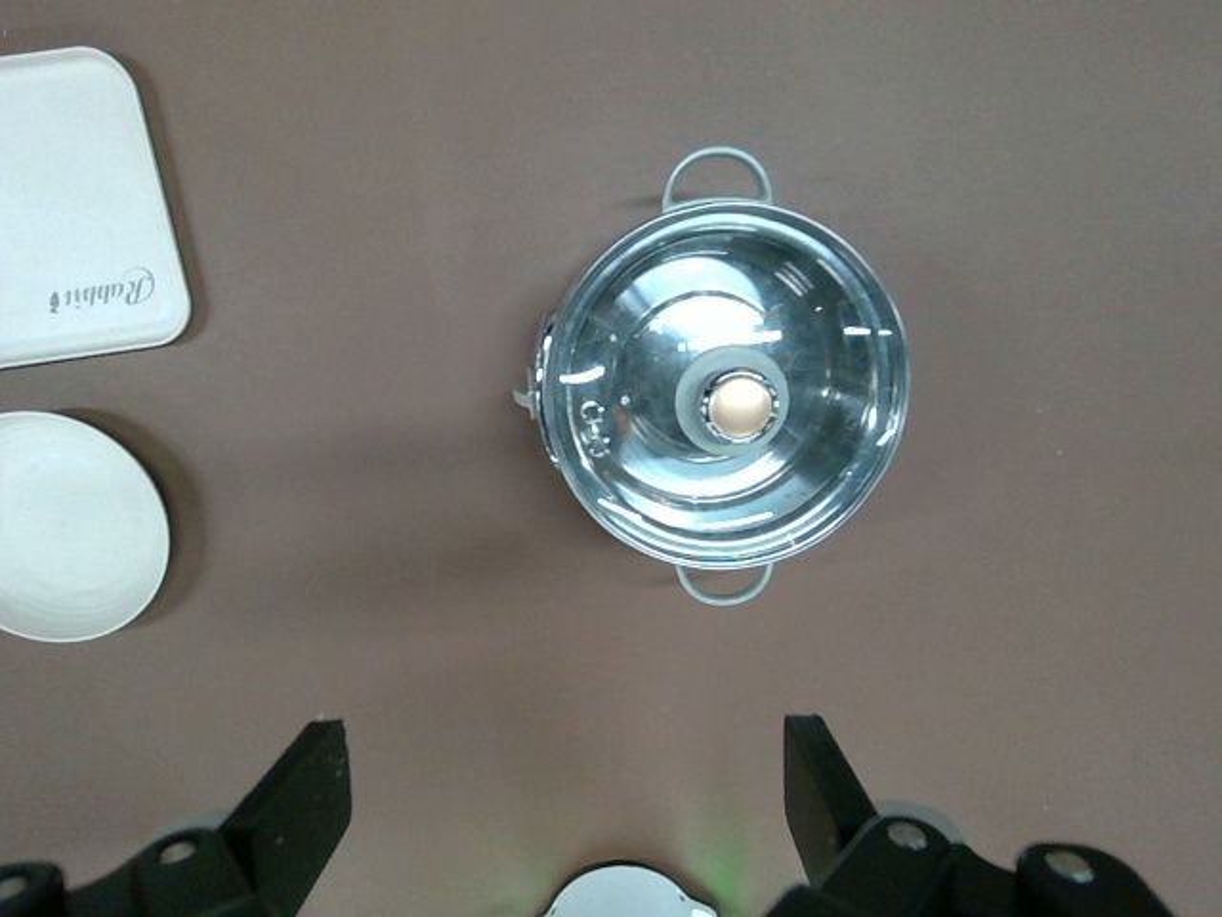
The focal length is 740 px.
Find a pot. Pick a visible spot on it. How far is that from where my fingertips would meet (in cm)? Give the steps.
Where the fingertips would meet: at (566, 730), depth ≈ 16.4 cm
Pot: at (715, 396), depth ≈ 43.5 cm
Forward = object depth − fingertip depth = 43.5 − 16.4 = 27.1 cm
Right of the fingertips ≈ 6.9 cm
Down from the fingertips ≈ -9.8 cm
Straight-line distance = √(forward² + right² + down²) = √(27.1² + 6.9² + (-9.8)²) = 29.6 cm
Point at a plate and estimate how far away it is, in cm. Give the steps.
Location: (83, 511)
Edges: (84, 423), (84, 639)
Span in the image = 639 − 423 = 216 px
Real span ≈ 18.7 cm
Distance from the camera = focal length × real span ÷ span in the image = 740 × 18.7 ÷ 216 = 64.1 cm
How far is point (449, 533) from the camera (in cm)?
63.8
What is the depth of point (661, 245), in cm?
48.2
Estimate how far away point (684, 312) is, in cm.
56.7
